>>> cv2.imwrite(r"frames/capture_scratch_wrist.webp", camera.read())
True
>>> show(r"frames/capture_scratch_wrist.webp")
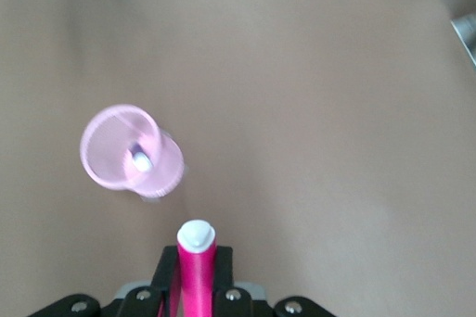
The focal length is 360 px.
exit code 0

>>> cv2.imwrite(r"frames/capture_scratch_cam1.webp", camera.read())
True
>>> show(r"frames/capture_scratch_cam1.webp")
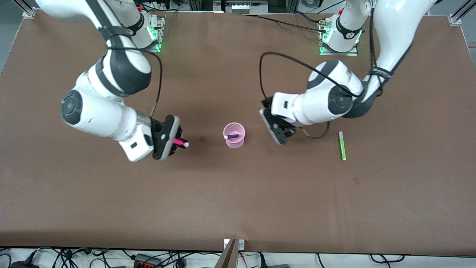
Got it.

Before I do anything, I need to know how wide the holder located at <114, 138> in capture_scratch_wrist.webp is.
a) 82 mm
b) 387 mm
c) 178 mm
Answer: a
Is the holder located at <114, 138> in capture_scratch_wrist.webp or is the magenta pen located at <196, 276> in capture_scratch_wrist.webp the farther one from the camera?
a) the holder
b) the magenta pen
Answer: a
